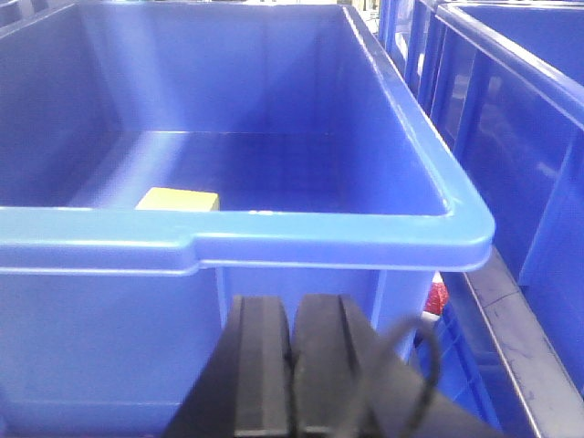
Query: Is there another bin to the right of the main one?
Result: Yes, there is.
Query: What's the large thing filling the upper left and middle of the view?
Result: It's an open blue plastic bin.
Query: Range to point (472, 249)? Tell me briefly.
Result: Somewhere near 17.7 cm.
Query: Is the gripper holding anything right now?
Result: No, nothing visible in its grip.
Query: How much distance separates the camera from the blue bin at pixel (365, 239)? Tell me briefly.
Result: About 17.3 cm from the camera.
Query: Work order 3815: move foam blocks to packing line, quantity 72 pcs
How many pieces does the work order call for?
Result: 72 pcs
